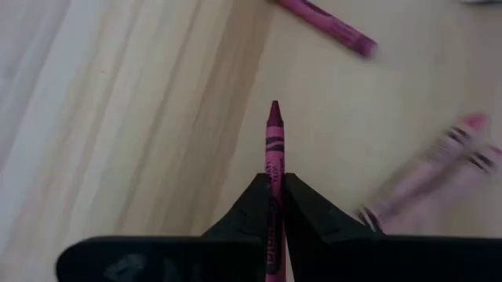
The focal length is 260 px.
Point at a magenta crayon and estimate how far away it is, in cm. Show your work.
Position in the image: (377, 211)
Edge pixels: (415, 159), (432, 178)
Size in pixels = √((432 - 415)² + (178 - 159)²) = 25 px
Real size ≈ 1.2 cm
Depth = focal length × real size / size in pixels = 260 × 1.2 / 25 = 12.5 cm
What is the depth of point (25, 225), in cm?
14.7
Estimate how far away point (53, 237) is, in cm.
14.4
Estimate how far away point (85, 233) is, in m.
0.142
